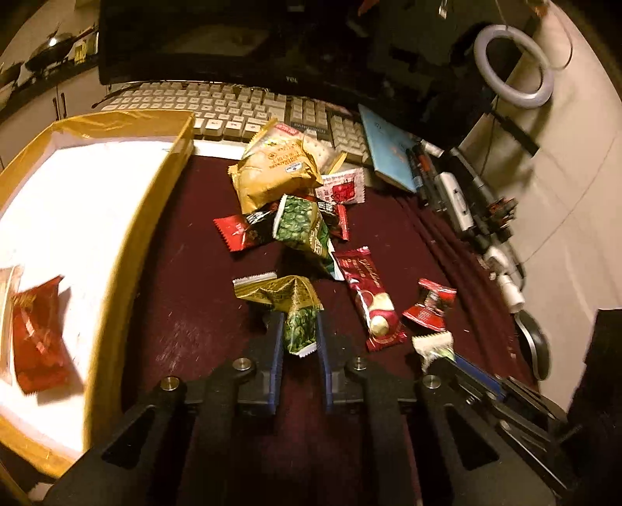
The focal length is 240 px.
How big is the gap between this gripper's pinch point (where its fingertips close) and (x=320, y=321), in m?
0.023

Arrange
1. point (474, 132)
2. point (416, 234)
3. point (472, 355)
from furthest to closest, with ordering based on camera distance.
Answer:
point (474, 132)
point (416, 234)
point (472, 355)

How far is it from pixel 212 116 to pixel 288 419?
1.034 feet

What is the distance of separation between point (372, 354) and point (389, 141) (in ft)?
1.019

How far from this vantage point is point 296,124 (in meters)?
0.288

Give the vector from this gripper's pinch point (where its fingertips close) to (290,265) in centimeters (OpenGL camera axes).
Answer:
(-0.7, 2.7, -5.2)

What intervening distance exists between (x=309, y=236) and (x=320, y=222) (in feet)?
0.074

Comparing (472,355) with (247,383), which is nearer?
(247,383)

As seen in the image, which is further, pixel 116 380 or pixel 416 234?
pixel 416 234

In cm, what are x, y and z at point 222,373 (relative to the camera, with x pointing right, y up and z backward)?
(-2.6, -4.0, -7.1)

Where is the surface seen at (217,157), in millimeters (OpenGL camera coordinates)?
(-93, 110, -243)

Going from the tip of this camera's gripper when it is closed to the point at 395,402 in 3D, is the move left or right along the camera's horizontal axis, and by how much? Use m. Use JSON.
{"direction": "right", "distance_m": 0.029}

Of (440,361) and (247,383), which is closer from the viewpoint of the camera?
(247,383)

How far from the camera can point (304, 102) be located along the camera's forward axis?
0.319 m

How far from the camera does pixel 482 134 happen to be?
317 mm

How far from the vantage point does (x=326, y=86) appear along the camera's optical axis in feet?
1.035

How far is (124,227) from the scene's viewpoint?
0.151 m

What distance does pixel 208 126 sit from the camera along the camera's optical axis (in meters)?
0.238

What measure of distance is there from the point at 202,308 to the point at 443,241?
0.868 ft

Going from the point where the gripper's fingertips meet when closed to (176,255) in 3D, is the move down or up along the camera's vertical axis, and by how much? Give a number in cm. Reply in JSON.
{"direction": "up", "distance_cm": 3.4}

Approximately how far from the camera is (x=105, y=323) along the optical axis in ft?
0.257

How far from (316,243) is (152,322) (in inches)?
4.80

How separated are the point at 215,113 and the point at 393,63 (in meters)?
0.279

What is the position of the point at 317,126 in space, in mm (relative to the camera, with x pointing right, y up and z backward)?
(22, 177, -298)

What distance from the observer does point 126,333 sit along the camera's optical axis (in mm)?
102

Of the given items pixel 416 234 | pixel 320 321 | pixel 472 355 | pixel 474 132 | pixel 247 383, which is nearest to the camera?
pixel 247 383

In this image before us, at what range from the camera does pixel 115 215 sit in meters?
0.153
